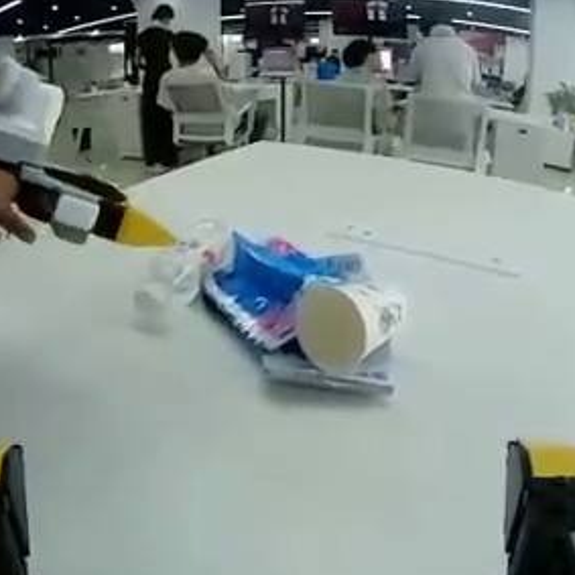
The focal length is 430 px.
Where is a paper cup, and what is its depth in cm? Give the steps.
Location: (346, 324)
Edges: (347, 373), (351, 286)
Apparent size = sqrt((351 - 347)**2 + (373 - 286)**2) = 87 px
Actual size ~ 6.8 cm
Depth = focal length * actual size / apparent size = 430 * 6.8 / 87 = 33.6 cm
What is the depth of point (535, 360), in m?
0.36
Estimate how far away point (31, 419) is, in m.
0.30
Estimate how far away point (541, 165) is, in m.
2.57
